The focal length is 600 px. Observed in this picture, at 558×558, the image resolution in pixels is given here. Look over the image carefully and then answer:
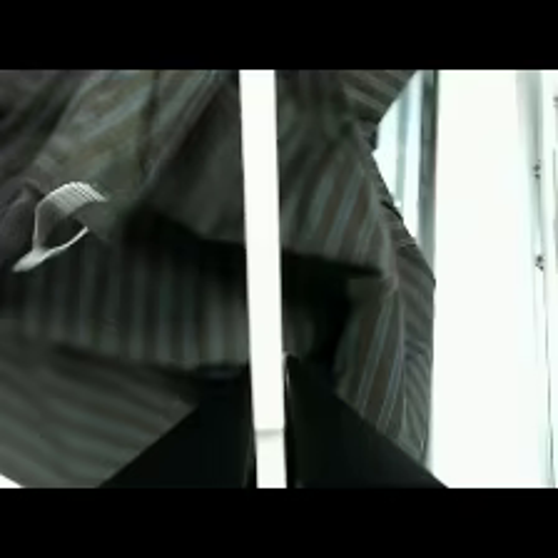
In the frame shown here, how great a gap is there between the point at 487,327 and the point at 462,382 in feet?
0.133

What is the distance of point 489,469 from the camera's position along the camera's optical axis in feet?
1.160

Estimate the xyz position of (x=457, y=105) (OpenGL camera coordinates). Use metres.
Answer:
(0.136, 0.126, -0.412)

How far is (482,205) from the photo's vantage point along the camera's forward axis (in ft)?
1.306

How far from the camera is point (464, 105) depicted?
414 mm

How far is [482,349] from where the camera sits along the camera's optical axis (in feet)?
1.221

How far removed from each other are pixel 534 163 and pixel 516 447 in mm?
195

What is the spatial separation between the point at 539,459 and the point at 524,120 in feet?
0.761

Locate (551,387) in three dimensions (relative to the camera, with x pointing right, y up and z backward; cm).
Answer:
(18.1, -6.1, -37.1)

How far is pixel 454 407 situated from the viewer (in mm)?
358

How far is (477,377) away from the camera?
1.203 ft

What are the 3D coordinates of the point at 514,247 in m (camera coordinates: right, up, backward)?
(0.169, 0.027, -0.396)

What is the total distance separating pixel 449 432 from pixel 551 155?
21.0 cm

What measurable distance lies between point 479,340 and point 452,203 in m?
0.091

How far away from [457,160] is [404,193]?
0.163ft

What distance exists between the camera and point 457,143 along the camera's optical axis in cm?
40.5

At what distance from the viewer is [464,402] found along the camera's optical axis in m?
0.361

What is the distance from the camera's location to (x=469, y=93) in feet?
1.370
